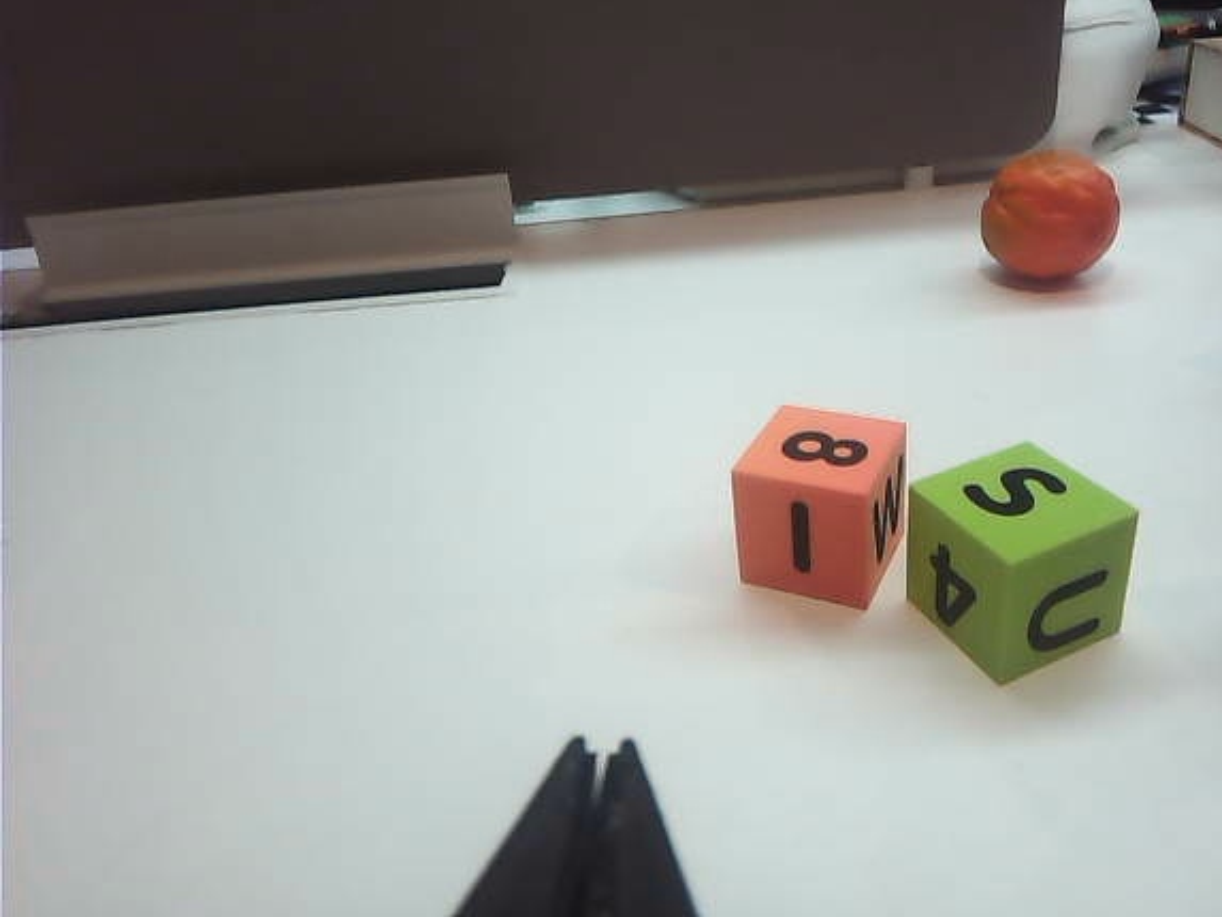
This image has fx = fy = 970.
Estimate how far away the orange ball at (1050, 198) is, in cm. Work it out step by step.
True span ≈ 7.4 cm
Edge pixels: (1050, 150), (1050, 278)
Span in the image = 278 − 150 = 128 px
Distance from the camera = focal length × true span / span in the image = 970 × 7.4 / 128 = 56.1 cm
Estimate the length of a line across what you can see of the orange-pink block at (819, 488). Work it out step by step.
True span ≈ 6.9 cm
Edge pixels: (804, 593), (831, 412)
Span in the image = √((831 − 804)² + (593 − 412)²) = 183 px
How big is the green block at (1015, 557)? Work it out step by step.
True span ≈ 8.0 cm
Edge pixels: (914, 603), (1132, 506)
Span in the image = √((1132 − 914)² + (603 − 506)²) = 239 px
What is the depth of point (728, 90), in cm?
72.5
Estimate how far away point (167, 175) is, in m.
0.754
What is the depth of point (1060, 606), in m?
0.304
